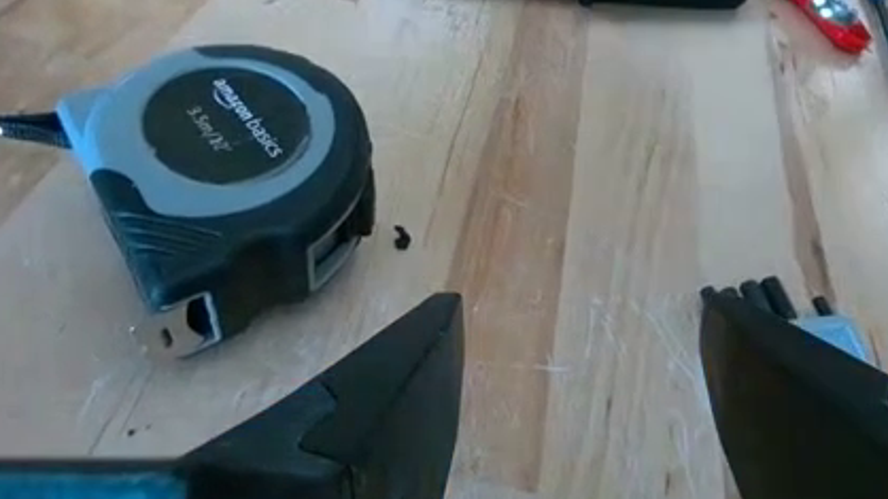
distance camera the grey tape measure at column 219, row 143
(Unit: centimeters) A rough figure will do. About 15 cm from the camera.
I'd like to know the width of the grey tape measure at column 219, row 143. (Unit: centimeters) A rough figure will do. My estimate is 5 cm.
